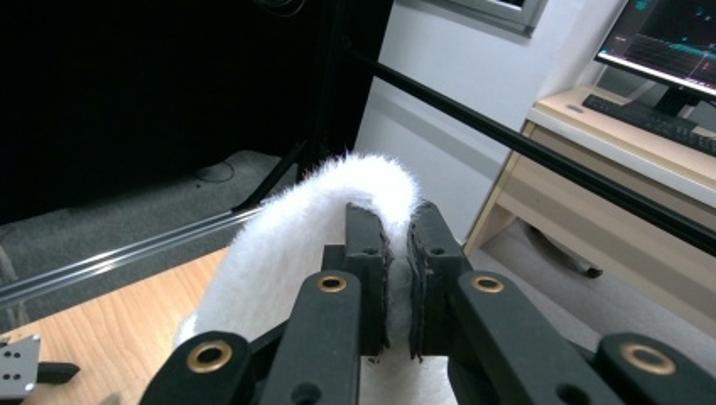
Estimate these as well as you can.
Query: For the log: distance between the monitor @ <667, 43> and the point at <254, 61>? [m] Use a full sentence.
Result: A straight line from the monitor @ <667, 43> to the point at <254, 61> would be 1.44 meters long.
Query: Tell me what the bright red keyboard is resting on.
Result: The keyboard is black, not red, and it rests on a desk.
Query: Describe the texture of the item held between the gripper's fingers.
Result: Soft and fluffy, like fur
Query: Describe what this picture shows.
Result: A black two-fingered gripper pinches a fluffy white item above a wooden surface, with a desk, keyboard and monitor in the background.
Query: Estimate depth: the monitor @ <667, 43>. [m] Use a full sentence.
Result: From the lens, the monitor @ <667, 43> is about 1.20 meters away.
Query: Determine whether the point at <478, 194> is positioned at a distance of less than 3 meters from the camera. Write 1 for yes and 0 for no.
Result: 1
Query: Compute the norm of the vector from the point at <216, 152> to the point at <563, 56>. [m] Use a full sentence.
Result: The Euclidean distance from the point at <216, 152> to the point at <563, 56> measures 1.35 meters.
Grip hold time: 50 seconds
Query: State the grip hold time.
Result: 50 seconds
